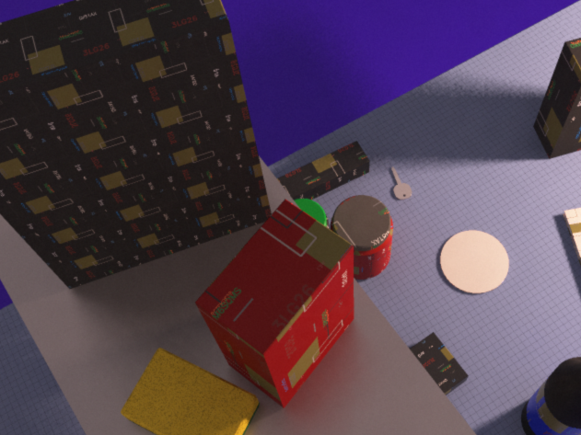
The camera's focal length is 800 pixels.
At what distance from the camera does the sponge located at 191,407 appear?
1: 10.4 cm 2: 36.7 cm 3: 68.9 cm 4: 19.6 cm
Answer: 3
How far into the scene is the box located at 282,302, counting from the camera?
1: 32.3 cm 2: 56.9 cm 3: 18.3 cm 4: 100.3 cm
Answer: 2
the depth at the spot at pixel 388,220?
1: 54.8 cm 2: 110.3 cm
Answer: 2
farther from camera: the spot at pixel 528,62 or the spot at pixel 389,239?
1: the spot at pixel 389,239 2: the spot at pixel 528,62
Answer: 2
